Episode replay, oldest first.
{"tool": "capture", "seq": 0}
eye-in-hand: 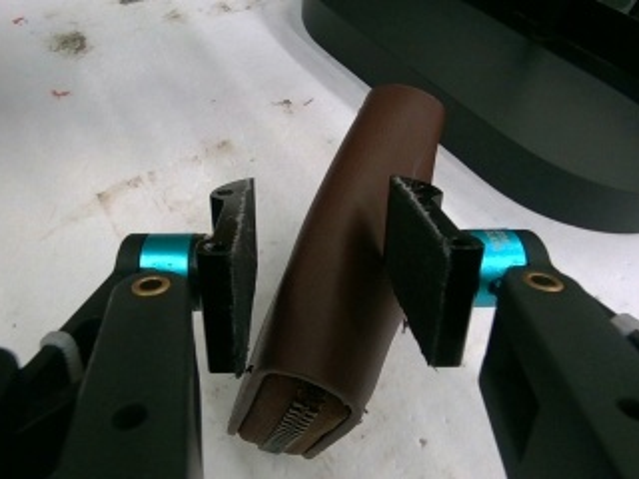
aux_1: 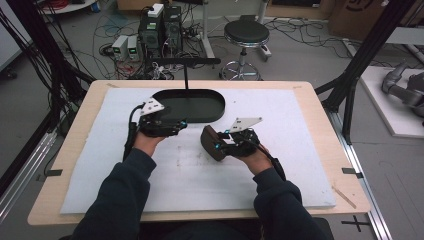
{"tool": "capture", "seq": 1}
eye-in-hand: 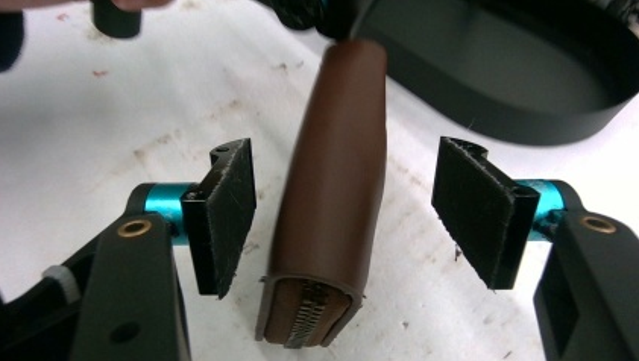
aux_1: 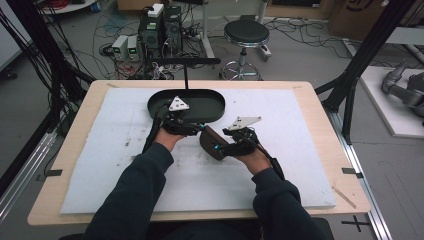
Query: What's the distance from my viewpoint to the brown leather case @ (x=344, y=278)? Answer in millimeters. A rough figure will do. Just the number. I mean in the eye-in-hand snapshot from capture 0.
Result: 117
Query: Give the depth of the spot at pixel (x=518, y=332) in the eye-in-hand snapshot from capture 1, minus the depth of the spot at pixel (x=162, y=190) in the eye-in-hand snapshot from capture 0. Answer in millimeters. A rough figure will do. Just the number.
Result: -68
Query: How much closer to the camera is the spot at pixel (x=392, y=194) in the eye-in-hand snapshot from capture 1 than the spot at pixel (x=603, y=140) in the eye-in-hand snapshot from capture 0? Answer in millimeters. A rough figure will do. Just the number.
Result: 75
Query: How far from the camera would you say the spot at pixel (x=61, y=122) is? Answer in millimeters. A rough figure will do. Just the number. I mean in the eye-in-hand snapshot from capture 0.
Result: 237
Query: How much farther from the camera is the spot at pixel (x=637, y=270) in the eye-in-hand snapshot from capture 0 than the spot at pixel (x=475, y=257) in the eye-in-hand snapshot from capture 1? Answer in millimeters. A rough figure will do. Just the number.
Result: 119
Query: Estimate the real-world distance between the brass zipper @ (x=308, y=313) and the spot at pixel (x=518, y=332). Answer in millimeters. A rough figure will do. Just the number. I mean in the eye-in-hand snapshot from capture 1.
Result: 104
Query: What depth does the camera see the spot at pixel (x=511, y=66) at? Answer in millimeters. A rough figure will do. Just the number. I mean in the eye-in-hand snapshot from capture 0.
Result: 301
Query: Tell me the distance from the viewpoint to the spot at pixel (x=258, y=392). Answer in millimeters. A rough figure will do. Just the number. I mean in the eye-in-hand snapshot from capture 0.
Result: 109
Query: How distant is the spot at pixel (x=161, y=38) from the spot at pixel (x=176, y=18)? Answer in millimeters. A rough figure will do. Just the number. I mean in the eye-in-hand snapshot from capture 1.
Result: 30
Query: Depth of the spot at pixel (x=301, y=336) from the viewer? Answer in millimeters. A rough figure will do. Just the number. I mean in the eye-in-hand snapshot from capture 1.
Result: 124
